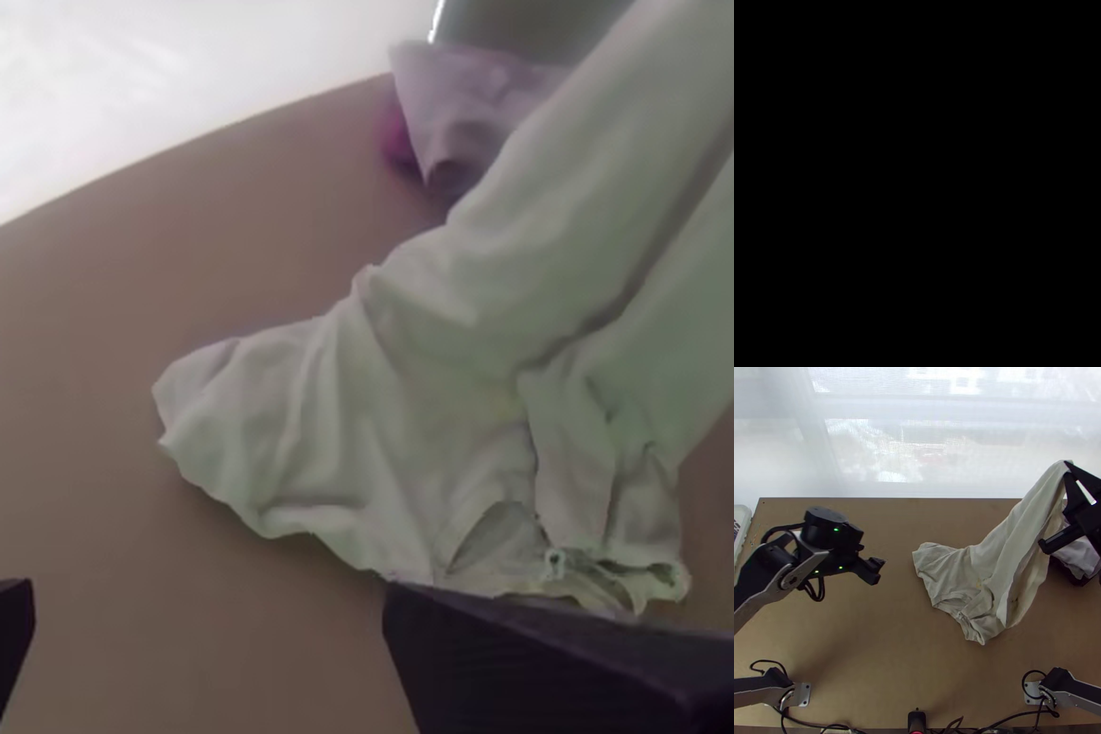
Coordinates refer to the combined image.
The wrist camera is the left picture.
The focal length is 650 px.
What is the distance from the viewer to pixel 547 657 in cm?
6.8

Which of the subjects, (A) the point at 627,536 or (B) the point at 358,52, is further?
(B) the point at 358,52

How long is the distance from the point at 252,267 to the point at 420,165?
0.633ft

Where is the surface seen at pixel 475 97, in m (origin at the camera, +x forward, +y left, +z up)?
(0.577, -0.113, 0.252)

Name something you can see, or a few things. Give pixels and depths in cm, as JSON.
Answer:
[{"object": "t-shirt", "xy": [424, 422], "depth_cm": 43.0}]

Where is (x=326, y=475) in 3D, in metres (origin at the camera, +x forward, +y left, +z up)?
(0.365, 0.022, -0.061)

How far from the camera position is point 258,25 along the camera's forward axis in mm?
793

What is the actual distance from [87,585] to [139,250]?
263 millimetres

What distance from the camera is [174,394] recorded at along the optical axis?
0.41m

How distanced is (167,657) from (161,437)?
0.408 feet

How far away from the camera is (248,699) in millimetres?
311

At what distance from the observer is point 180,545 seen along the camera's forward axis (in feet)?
1.15

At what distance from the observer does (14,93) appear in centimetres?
59.7

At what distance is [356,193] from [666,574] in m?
0.40

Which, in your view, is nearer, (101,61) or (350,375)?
(350,375)

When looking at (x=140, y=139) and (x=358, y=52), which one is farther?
(x=358, y=52)

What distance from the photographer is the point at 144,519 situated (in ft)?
1.16

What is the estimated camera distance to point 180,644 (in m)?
0.32
